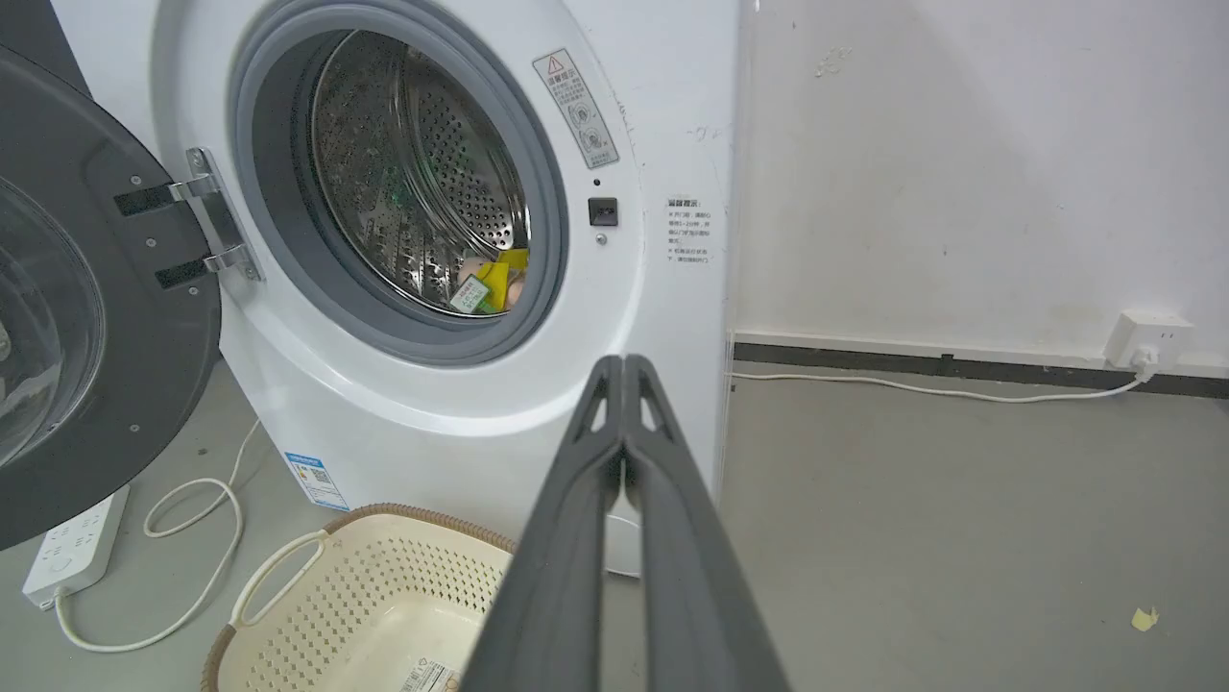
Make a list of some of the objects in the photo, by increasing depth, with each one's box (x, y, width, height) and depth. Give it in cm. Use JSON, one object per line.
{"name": "white washing machine", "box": [52, 0, 687, 536], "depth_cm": 40.1}
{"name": "beige plastic laundry basket", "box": [201, 505, 314, 187], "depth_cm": 58.8}

